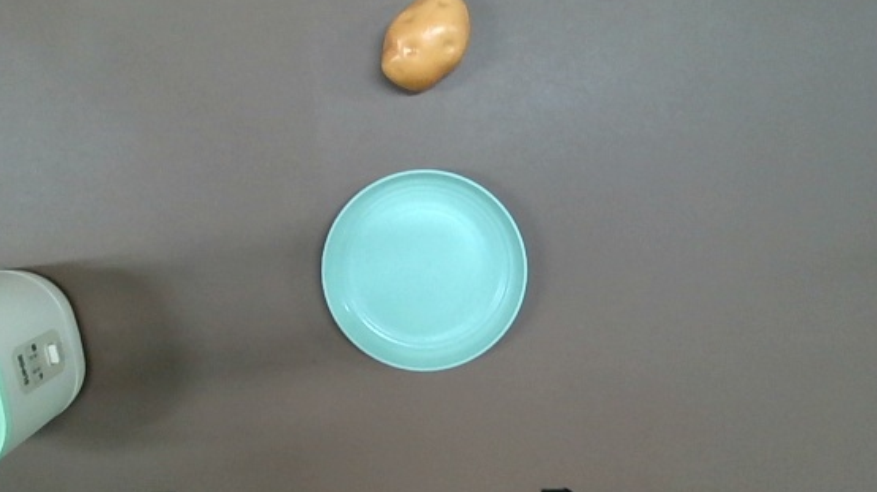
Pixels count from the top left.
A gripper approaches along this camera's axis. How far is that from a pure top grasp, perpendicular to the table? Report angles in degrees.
8
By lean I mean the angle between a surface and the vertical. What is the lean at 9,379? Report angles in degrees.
5
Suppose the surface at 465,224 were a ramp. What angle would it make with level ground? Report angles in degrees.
6
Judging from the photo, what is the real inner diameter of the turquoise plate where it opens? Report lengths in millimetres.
182
